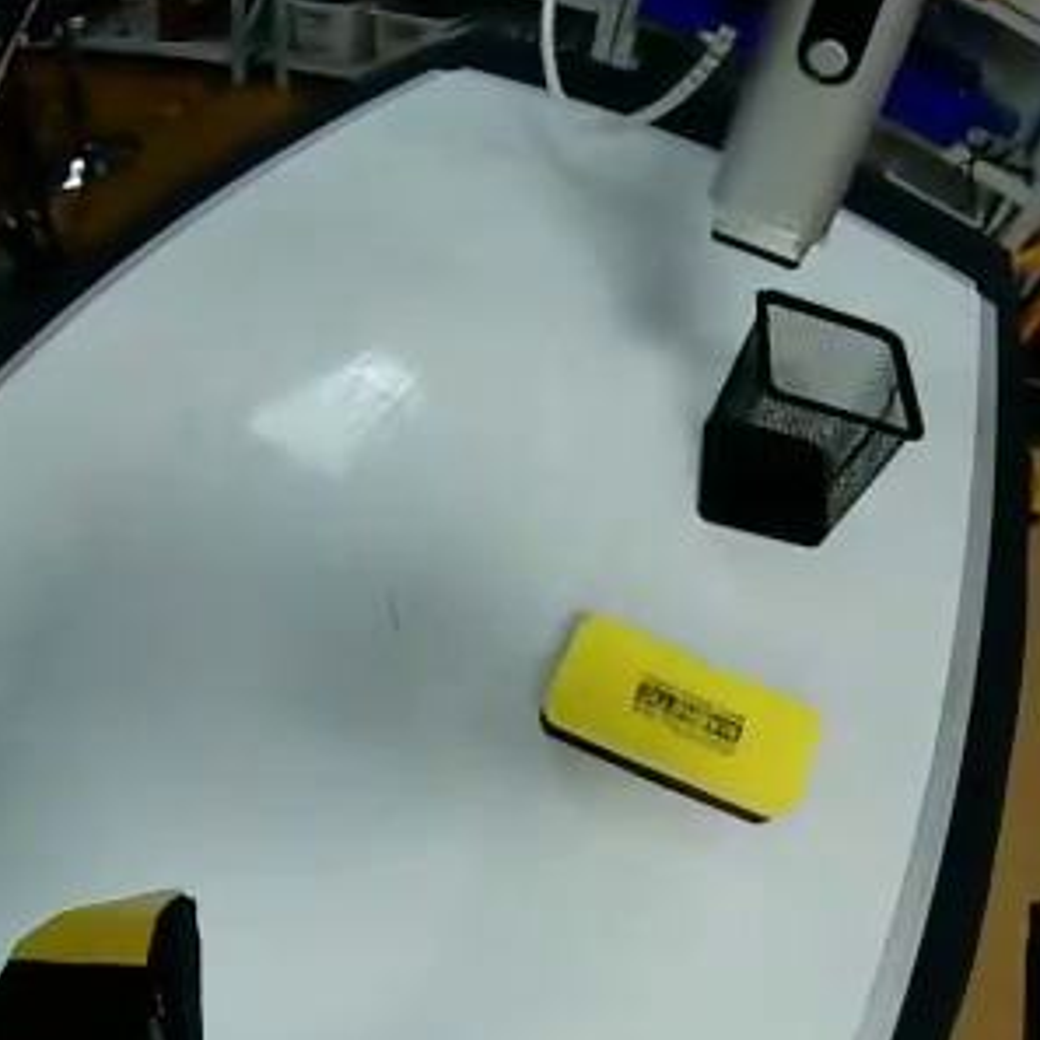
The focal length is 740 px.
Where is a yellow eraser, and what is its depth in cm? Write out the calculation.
Location: (684, 723)
Edge pixels: (557, 666), (807, 776)
Span in pixels = √((807 - 557)² + (776 - 666)²) = 273 px
True span ≈ 11.1 cm
Depth = focal length × true span / span in pixels = 740 × 11.1 / 273 = 30.1 cm
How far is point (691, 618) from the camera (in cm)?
34.4
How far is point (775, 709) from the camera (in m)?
0.300
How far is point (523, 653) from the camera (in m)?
0.317
